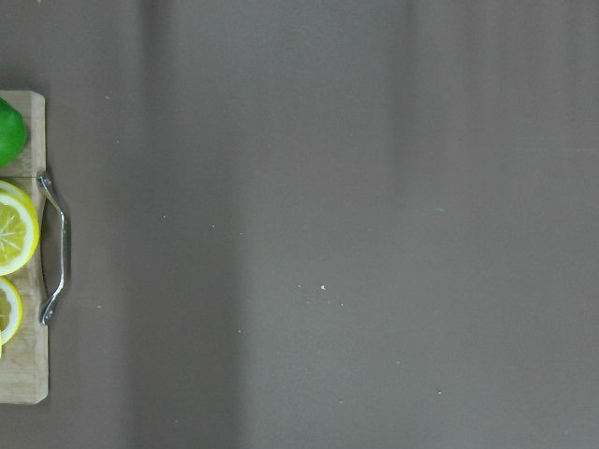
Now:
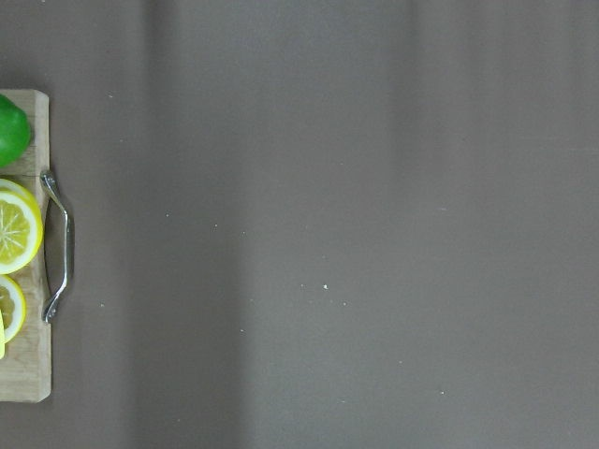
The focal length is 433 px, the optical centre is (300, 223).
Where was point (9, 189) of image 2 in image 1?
[6, 190]
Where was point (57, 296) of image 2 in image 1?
[54, 298]
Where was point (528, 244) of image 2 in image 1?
[525, 244]
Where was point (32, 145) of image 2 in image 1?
[28, 146]
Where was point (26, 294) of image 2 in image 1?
[23, 295]
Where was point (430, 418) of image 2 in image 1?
[427, 418]
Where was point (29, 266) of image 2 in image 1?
[26, 267]
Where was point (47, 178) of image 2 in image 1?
[43, 179]
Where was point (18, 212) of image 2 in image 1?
[14, 214]
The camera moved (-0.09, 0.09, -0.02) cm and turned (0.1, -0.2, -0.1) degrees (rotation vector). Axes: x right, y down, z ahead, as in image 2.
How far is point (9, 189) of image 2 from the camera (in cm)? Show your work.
Same point in image 1: (6, 190)
Lens distortion: small
Without the rotation = (6, 190) rotated by (-0.1, 0.2, 0.1) degrees = (8, 190)
Shift in x = 8 − 9 = -1 px, too small to triangulate
Depth by eye ≈ 31.4 cm
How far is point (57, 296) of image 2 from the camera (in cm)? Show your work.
Same point in image 1: (54, 298)
Lens distortion: small
Without the rotation = (54, 298) rotated by (-0.1, 0.2, 0.1) degrees = (56, 298)
Shift in y = 298 − 296 = 2 px, too small to triangulate
Depth by eye ≈ 33.5 cm
